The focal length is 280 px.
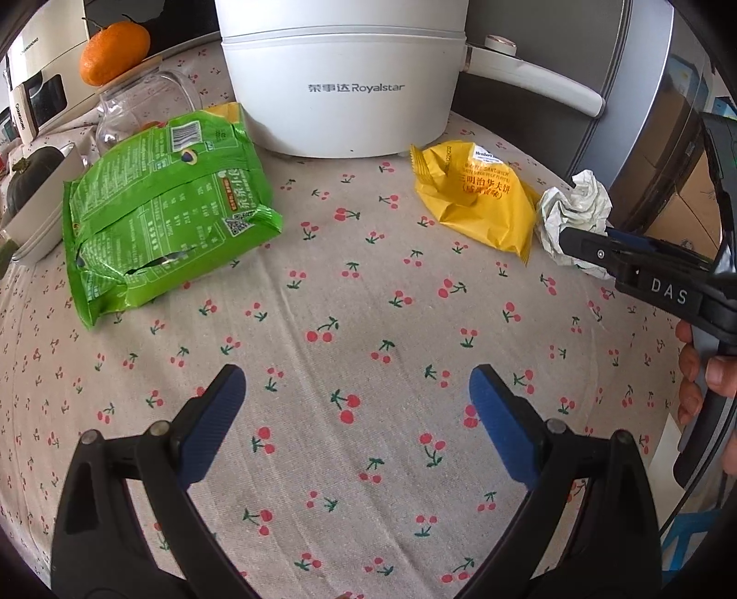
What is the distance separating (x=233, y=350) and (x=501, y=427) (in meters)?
0.13

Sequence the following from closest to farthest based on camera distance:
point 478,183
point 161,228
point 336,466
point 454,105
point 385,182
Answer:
point 336,466 → point 161,228 → point 478,183 → point 385,182 → point 454,105

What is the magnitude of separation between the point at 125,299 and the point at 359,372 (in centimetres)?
16.1

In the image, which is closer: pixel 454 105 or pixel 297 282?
pixel 297 282

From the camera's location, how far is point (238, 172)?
170mm

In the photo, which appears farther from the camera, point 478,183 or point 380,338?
point 478,183

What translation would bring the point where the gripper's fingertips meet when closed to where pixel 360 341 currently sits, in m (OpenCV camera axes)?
(0.002, -0.009, 0.013)

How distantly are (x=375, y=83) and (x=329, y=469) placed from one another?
224mm

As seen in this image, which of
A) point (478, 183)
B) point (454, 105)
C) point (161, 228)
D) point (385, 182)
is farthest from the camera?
point (454, 105)

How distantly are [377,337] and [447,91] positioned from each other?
210 millimetres

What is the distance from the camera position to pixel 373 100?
0.536 ft

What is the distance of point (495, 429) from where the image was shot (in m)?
0.08

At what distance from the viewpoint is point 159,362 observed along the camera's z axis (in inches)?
5.21

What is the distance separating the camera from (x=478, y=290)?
6.25 inches

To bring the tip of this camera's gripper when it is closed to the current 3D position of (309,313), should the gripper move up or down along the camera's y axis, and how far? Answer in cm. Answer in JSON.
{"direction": "up", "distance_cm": 2.2}

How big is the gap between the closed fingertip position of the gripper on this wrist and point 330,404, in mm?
23

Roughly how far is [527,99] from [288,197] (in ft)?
1.39

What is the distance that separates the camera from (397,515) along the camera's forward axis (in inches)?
3.81

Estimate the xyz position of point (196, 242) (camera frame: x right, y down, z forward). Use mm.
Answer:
(-95, -28, 148)

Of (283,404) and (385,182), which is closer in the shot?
(283,404)

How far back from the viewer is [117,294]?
0.14 m

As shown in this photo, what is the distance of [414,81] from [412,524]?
26.2cm

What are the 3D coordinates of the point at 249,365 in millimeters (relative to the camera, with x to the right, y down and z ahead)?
(-55, 39, 136)

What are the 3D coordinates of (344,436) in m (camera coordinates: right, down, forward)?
(-0.006, 0.067, 0.118)

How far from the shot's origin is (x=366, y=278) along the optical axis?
0.16 m

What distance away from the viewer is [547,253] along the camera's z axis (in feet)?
0.57

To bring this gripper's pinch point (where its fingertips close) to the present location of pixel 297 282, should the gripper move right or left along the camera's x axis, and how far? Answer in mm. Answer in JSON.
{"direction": "left", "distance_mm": 34}
